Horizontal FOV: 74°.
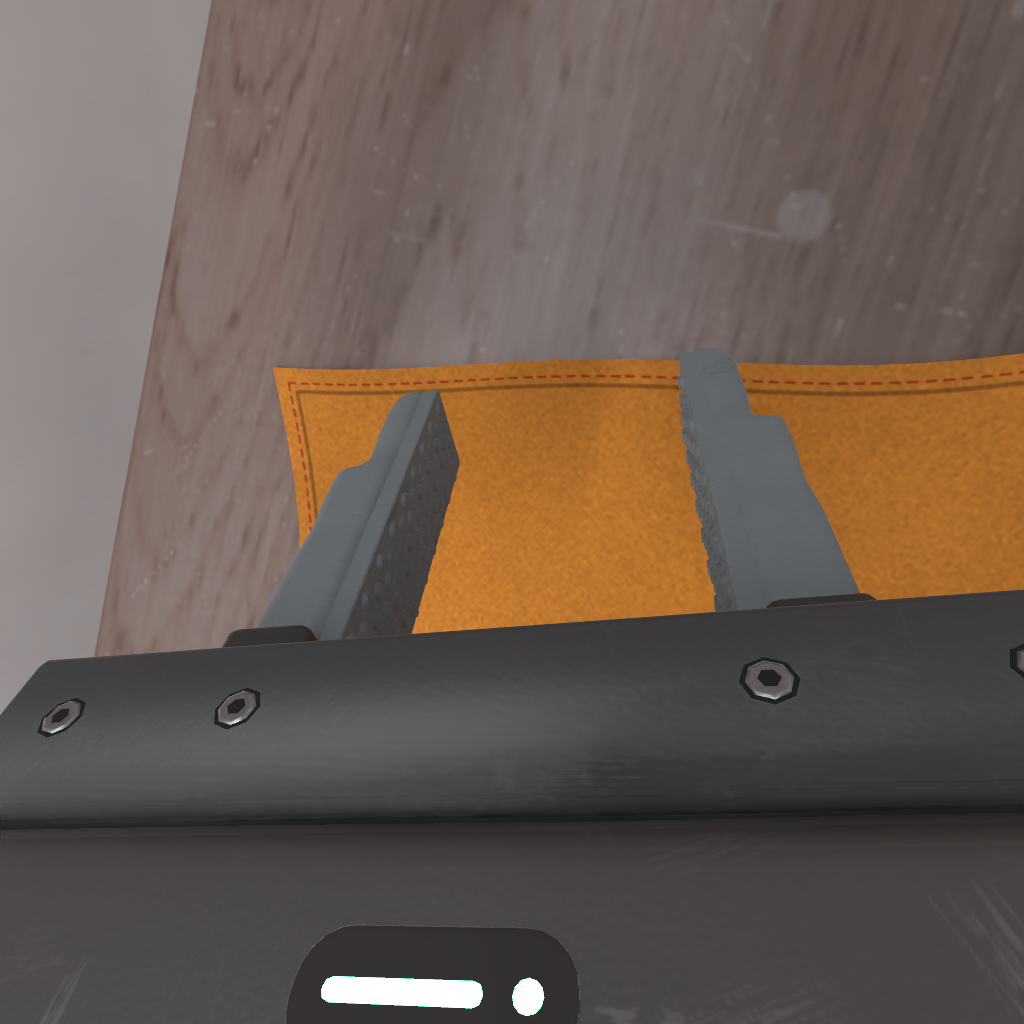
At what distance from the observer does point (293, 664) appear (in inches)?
2.80

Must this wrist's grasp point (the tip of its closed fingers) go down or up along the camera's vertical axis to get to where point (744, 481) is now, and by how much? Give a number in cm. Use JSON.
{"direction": "down", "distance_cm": 1.8}

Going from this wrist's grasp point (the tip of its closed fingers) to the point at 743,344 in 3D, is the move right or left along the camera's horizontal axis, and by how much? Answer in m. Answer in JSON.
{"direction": "right", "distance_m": 0.054}

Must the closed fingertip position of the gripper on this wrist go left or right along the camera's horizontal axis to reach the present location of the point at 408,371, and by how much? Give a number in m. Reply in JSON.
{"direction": "left", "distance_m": 0.043}

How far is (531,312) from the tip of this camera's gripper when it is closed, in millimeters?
65

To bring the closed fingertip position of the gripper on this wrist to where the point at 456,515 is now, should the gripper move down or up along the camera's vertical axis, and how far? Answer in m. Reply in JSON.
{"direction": "down", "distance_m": 0.023}

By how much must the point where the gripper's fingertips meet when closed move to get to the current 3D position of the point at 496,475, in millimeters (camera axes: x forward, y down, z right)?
(59, 11, -16)

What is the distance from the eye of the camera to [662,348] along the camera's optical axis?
0.640 ft

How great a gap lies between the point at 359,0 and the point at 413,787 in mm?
237

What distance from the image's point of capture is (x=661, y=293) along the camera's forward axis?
0.19 metres

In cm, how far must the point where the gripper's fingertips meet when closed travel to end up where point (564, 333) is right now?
6.0

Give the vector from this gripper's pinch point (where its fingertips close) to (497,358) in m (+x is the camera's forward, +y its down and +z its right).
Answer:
(0.057, -0.025, -0.015)

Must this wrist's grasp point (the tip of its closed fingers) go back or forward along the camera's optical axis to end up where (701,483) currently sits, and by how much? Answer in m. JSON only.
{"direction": "back", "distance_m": 0.043}

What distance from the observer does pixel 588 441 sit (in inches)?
7.94

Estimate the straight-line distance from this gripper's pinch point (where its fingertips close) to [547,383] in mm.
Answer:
54

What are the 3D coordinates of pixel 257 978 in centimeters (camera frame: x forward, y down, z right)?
(4.6, 3.2, -1.7)

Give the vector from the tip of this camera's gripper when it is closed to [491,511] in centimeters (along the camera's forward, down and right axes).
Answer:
(6.1, 2.2, -1.7)

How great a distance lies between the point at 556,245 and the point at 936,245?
0.328ft

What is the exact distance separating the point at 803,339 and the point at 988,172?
0.06 meters

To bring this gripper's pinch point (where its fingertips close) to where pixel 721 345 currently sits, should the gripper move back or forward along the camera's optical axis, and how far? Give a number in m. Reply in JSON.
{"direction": "forward", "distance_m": 0.040}
